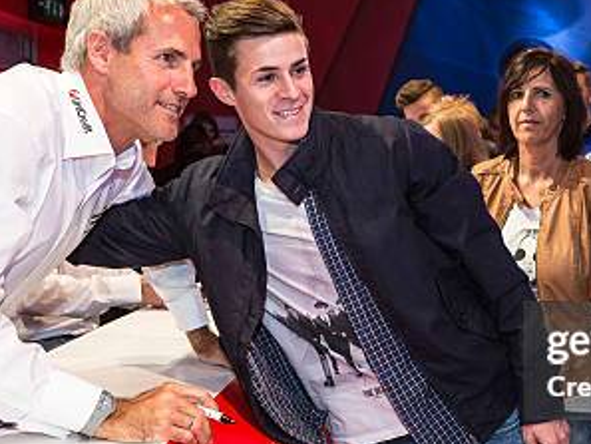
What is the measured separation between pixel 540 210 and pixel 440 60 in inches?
224

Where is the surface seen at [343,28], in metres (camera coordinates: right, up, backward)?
(0.41, 1.64, -8.27)

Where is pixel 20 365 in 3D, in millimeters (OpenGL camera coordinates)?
(-408, -215, -1520)

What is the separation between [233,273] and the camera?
5.96 feet

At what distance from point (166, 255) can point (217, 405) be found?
347 millimetres

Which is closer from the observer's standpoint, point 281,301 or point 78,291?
point 281,301

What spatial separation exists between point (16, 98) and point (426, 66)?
6.85 m

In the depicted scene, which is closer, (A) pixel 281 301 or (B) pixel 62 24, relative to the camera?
(A) pixel 281 301

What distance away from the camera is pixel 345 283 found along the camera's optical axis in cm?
179

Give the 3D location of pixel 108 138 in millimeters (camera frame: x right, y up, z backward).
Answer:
(-357, 161, -1936)

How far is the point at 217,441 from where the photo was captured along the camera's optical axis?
1698 millimetres

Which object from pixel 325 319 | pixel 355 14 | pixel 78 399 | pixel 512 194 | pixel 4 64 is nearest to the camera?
pixel 78 399

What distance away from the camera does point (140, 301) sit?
287cm

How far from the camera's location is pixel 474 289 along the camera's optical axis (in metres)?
1.89

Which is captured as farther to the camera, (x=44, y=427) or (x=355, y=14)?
(x=355, y=14)

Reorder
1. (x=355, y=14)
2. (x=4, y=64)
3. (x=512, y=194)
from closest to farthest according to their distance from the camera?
(x=512, y=194) → (x=4, y=64) → (x=355, y=14)

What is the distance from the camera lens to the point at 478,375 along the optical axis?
185 centimetres

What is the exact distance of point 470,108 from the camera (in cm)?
378

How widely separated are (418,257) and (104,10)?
80cm

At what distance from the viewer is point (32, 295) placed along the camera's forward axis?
277cm

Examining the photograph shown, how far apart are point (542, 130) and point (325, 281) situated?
122cm

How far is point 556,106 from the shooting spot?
278 centimetres

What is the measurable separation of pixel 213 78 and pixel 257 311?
54 centimetres
